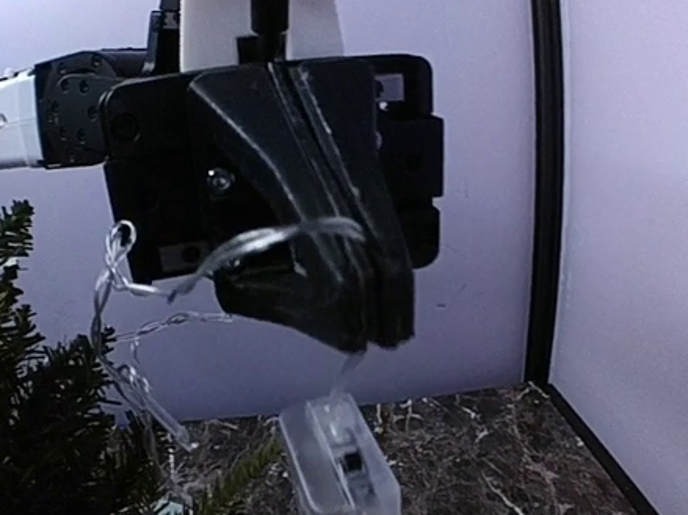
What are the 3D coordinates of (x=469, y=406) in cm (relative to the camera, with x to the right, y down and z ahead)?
(16.7, 19.6, 68.1)

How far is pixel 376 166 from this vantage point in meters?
0.10

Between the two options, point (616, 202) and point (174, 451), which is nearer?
point (616, 202)

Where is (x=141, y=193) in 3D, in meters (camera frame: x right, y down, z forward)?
(-0.058, -0.019, 0.146)

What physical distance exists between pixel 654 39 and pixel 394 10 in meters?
0.31

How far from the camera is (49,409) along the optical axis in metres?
0.17

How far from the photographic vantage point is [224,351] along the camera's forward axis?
717 mm

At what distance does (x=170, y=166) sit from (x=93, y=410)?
11.1 centimetres

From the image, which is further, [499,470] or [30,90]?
[499,470]

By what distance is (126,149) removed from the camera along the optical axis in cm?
13.4

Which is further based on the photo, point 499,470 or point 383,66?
point 499,470

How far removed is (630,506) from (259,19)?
0.58 meters

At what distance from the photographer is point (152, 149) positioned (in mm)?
138

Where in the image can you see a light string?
(256, 241)

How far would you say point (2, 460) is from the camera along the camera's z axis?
0.15 meters

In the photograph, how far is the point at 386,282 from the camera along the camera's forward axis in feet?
0.28

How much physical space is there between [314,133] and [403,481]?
522 millimetres

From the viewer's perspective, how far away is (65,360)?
7.17 inches
